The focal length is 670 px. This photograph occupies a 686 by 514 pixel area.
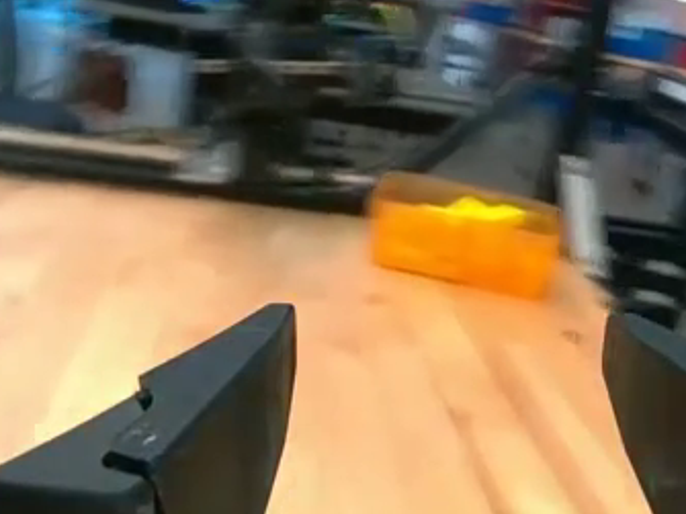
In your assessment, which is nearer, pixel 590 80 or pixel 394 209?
pixel 394 209

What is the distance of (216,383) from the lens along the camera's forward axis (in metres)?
0.08

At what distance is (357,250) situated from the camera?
2.150 feet

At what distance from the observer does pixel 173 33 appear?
1251mm

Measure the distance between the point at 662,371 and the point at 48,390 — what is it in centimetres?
36.0

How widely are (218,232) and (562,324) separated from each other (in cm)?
32.7

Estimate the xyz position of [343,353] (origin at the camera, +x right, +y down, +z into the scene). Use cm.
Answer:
(0.1, 6.6, 46.7)

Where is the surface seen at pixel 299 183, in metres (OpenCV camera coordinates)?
(-0.047, -0.085, 0.763)

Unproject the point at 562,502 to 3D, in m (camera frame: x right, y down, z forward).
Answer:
(0.119, 0.133, 0.357)

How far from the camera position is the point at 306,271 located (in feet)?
1.94

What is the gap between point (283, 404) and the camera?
99 mm

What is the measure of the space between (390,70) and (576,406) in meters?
0.33

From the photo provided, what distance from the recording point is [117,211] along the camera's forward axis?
644 mm

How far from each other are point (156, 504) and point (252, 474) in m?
0.03

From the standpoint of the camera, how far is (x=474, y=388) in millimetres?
453

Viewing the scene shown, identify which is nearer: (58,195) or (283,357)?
(283,357)

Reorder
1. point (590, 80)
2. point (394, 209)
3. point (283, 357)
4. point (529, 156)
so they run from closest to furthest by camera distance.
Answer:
point (283, 357)
point (394, 209)
point (590, 80)
point (529, 156)

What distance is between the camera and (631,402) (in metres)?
0.10

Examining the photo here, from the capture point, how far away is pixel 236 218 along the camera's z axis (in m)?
0.68

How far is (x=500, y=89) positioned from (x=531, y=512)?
567 mm

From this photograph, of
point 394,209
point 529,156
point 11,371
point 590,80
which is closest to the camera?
point 11,371

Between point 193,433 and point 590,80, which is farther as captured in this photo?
point 590,80

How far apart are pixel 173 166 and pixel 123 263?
0.23 meters
